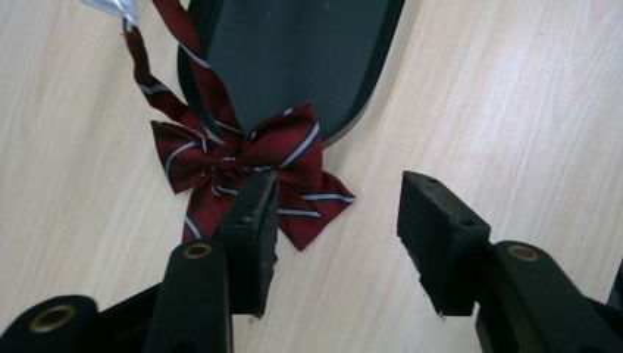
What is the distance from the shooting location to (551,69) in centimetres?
23.5

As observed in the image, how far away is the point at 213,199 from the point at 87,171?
123 mm

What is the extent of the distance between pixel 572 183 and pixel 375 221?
144mm

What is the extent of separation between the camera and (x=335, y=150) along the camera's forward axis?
0.822ft

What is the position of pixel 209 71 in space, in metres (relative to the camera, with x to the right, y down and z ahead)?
(-0.052, -0.054, 0.164)

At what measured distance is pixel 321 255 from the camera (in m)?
0.246

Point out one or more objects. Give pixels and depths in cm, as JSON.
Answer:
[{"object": "tray", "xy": [294, 61], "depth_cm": 25.6}]

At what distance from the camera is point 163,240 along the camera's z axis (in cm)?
26.2

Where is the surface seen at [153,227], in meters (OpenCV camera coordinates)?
(-0.130, 0.043, 0.264)

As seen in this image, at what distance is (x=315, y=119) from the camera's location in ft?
0.664

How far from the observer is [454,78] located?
243mm

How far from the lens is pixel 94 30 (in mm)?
283

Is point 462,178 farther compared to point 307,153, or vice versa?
point 462,178

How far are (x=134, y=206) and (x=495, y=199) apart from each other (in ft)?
0.945

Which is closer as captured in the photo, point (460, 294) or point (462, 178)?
point (460, 294)

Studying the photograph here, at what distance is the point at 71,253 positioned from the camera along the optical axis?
27.2 centimetres

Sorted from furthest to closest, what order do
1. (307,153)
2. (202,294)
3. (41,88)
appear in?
(41,88), (307,153), (202,294)

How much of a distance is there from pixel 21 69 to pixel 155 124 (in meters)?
0.171
